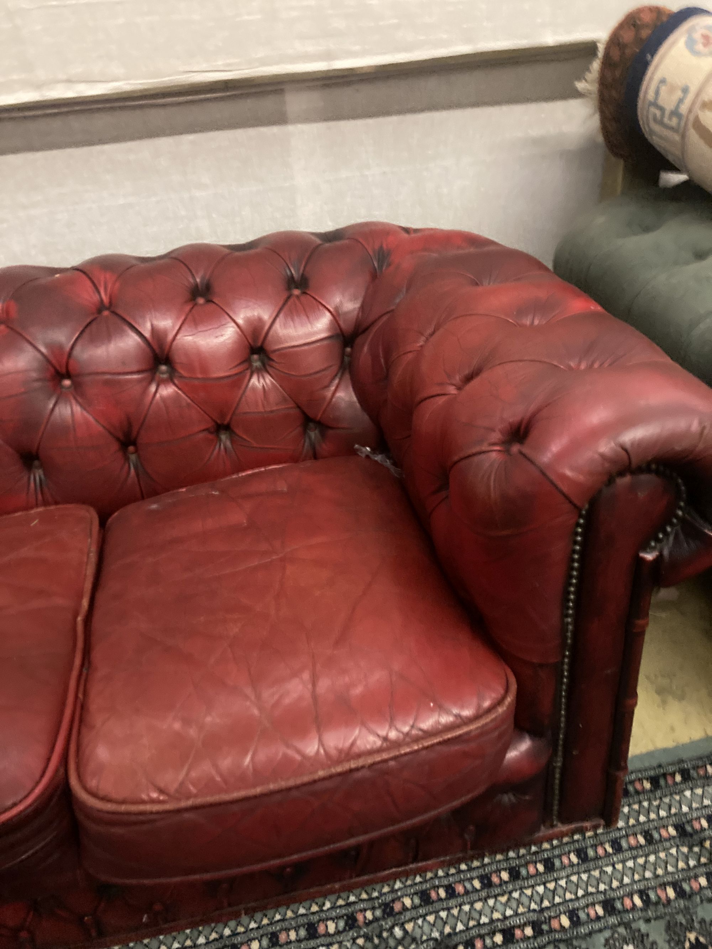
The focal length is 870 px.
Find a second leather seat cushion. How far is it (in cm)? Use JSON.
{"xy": [275, 678], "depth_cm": 108.4}
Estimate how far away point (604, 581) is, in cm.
103.4
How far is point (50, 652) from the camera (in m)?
1.159
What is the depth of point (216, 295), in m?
1.488
